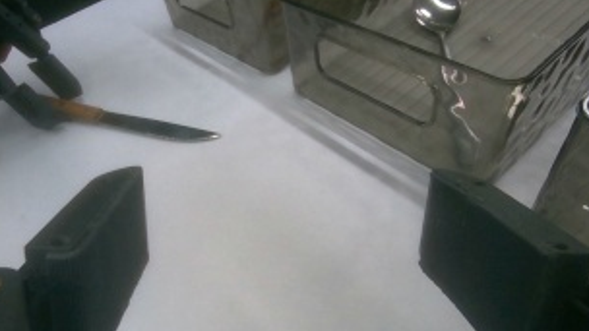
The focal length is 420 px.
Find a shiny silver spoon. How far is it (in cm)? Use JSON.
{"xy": [434, 4], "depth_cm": 32.3}
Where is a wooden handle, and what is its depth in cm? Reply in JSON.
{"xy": [78, 111], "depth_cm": 33.8}
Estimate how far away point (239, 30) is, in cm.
32.7
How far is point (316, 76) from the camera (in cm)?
27.9
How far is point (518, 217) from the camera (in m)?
0.08
